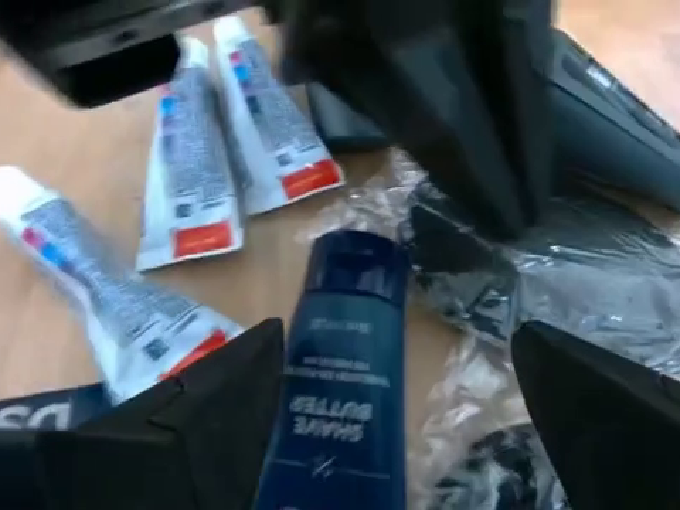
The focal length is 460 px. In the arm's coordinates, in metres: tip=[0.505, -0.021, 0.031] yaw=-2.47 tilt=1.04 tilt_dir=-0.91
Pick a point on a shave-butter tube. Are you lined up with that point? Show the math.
Shave-butter tube: at (333, 371)
Going straight down, the gripper lands at: (394, 338)
Gap right in the image ≈ -0.015 m
Gap up in the image ≈ -0.009 m
Image right, in the arm's axes = (cos(yaw), sin(yaw)) = (cos(-2.47), sin(-2.47)) = (-0.783, -0.622)
Image up, in the arm's axes = (-sin(yaw), cos(yaw)) = (0.622, -0.783)
Move = gap right * image right + gap up * image up = -0.015 * (-0.783, -0.622) + (-0.009) * (0.622, -0.783) = (0.006, 0.016) m
Goal = tip + move = (0.505, -0.021) + (0.006, 0.016) = (0.511, -0.005) m
Distance to move = sqrt(0.006^2 + 0.016^2) = 0.017 m
Lined up (within 0.02 m)? 0.017 < 0.02, so yes
